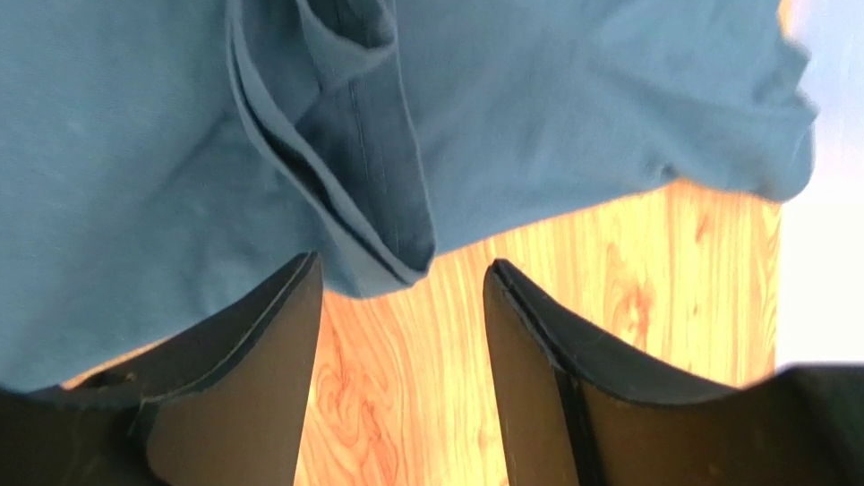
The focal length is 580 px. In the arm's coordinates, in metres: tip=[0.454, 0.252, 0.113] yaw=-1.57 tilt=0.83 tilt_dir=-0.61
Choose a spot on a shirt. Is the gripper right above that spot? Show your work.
Shirt: pixel (356, 163)
Going straight down, the gripper lands at: (297, 182)
Offset right in the image ~ 0.028 m
Offset up in the image ~ 0.002 m
Image right, in the arm's axes = (cos(yaw), sin(yaw)) = (cos(-1.57), sin(-1.57)) = (0.001, -1.000)
Image up, in the arm's axes = (-sin(yaw), cos(yaw)) = (1.000, 0.001)
Move = offset right * image right + offset up * image up = 0.028 * (0.001, -1.000) + 0.002 * (1.000, 0.001) = (0.002, -0.028) m
New position = tip + move = (0.454, 0.252) + (0.002, -0.028) = (0.456, 0.224) m
Distance to move = sqrt(0.002**2 + (-0.028)**2) = 0.028 m
Lined up (within 0.02 m)? 0.028 >= 0.02, so no
